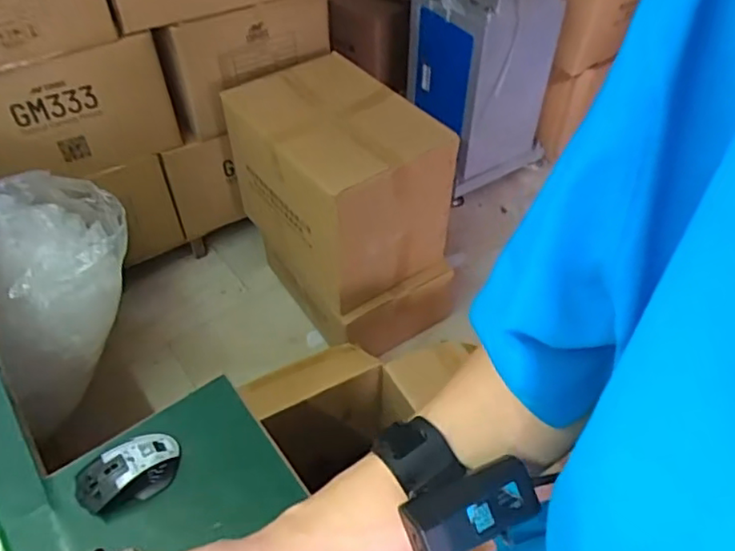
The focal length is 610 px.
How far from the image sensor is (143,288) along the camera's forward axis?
181.3cm

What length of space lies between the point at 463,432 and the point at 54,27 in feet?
4.380

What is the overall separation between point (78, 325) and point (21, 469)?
1.900 feet

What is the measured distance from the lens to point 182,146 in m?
1.646

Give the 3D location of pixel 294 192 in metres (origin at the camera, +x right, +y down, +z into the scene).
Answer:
(-0.169, -0.191, 1.406)

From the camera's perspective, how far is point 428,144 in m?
1.350

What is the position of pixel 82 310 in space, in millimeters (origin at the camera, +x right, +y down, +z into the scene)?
(-587, 72, 1255)

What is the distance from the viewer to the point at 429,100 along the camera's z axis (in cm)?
201.2

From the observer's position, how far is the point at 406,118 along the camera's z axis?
1.453 meters

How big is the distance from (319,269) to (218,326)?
19.23 inches

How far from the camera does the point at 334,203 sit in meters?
1.283

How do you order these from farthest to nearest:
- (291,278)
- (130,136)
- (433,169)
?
(291,278) → (130,136) → (433,169)

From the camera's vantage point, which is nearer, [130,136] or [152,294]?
[130,136]

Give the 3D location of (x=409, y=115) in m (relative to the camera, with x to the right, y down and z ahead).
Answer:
(0.100, -0.381, 1.454)

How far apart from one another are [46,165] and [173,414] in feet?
3.335

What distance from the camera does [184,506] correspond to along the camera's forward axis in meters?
0.697

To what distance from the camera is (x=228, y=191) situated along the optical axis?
181.5cm

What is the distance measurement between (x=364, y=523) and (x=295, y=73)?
1347 millimetres

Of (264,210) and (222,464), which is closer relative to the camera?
(222,464)

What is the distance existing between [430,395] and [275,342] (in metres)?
0.699

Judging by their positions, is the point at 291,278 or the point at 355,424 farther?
the point at 291,278

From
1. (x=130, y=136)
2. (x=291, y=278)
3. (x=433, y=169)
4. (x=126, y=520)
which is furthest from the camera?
(x=291, y=278)

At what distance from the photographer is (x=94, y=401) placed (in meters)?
1.592
